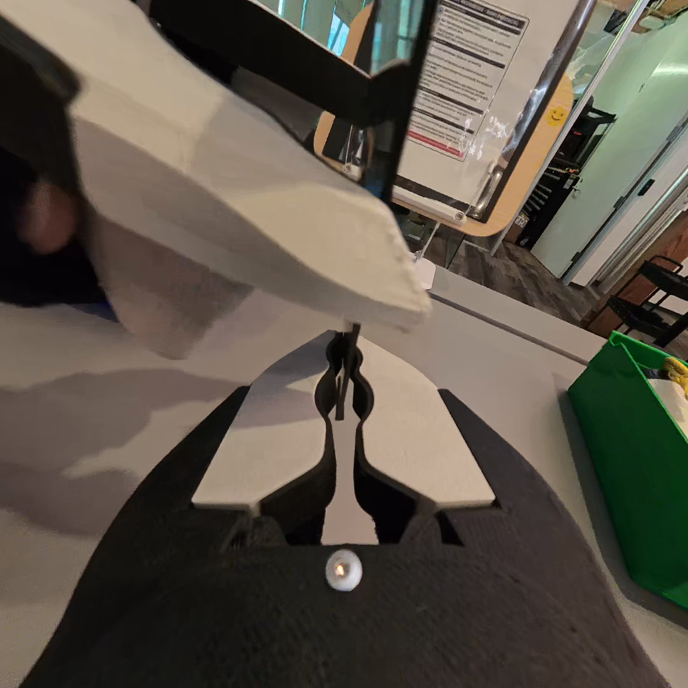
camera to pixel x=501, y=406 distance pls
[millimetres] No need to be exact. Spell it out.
Three hundred eighty-four millimetres
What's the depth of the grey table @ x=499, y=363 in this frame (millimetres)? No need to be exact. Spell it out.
Four hundred sixty-two millimetres
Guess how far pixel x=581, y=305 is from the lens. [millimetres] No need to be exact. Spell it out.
Three thousand three hundred four millimetres
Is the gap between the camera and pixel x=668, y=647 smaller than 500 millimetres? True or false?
True
